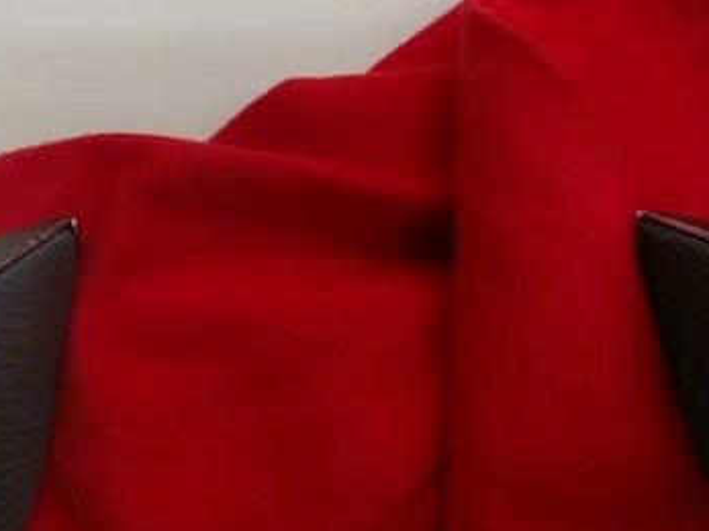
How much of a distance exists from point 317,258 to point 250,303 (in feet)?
0.033

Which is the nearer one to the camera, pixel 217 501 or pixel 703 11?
pixel 217 501

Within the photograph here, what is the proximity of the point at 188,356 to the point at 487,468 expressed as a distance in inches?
1.37

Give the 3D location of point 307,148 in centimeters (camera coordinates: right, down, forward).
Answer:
(-0.6, -1.5, 10.4)

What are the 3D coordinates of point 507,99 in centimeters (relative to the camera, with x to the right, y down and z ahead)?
(1.9, -2.1, 10.2)

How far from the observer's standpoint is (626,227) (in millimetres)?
96

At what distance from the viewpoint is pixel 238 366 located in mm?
93

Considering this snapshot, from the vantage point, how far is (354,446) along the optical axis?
91mm

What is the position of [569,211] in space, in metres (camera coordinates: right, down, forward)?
(0.024, -0.006, 0.095)

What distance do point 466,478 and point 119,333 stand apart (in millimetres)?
41

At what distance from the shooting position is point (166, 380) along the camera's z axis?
0.295ft

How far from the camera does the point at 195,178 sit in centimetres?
10.0

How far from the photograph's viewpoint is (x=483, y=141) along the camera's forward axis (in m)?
0.100

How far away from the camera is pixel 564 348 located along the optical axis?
9.0 cm

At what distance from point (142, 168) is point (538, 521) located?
0.061m

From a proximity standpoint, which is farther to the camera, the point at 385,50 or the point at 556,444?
the point at 385,50

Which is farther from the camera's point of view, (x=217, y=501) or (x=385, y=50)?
(x=385, y=50)

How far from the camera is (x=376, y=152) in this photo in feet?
0.340

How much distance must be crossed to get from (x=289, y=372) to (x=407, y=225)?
23mm

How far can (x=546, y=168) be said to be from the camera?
9.8cm
